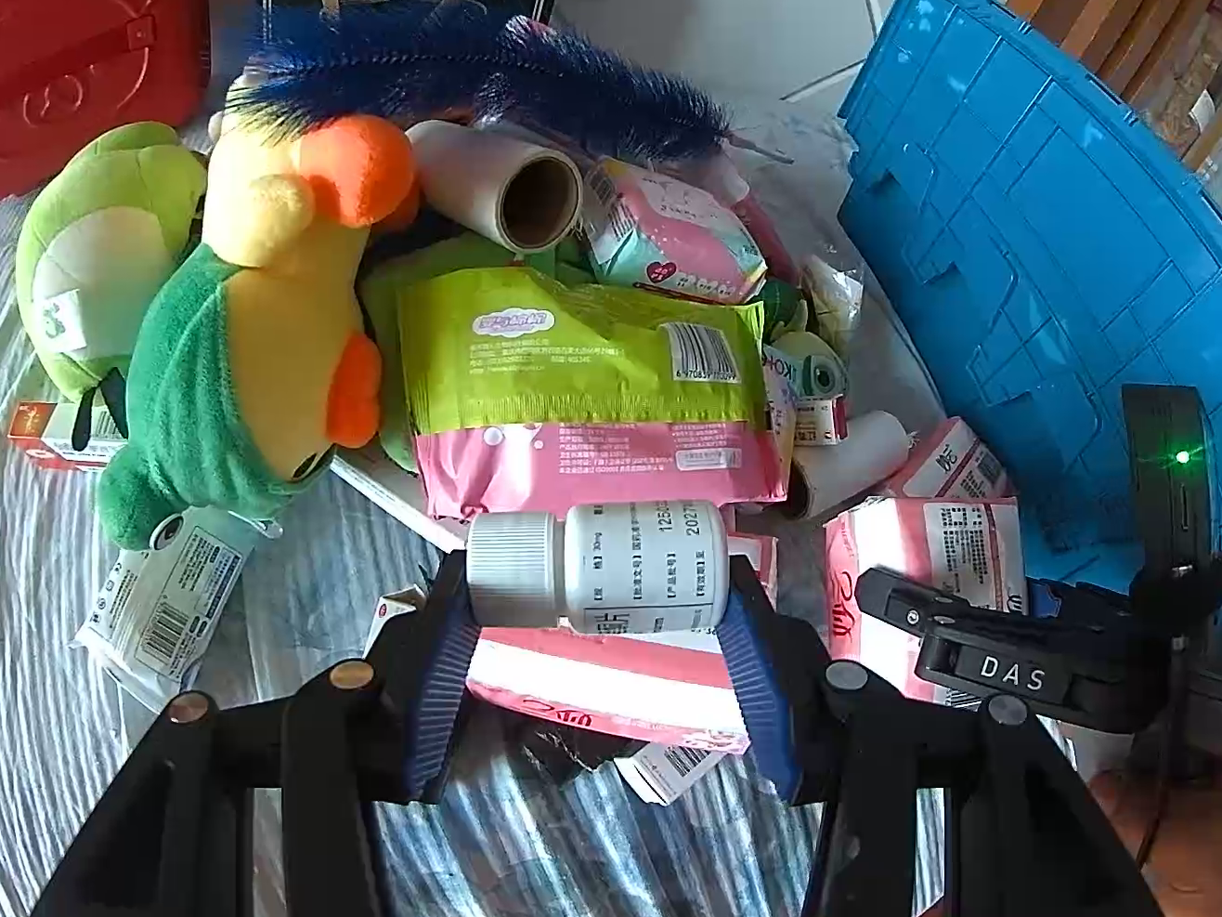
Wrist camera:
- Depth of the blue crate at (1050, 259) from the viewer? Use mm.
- About 276 millimetres.
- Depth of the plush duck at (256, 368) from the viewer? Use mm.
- About 163 millimetres.
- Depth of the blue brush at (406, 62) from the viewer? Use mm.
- About 175 millimetres.
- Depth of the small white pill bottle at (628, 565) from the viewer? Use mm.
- About 105 millimetres.
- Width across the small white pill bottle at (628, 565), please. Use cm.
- About 2.6 centimetres.
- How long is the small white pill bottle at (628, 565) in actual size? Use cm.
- About 5.0 centimetres.
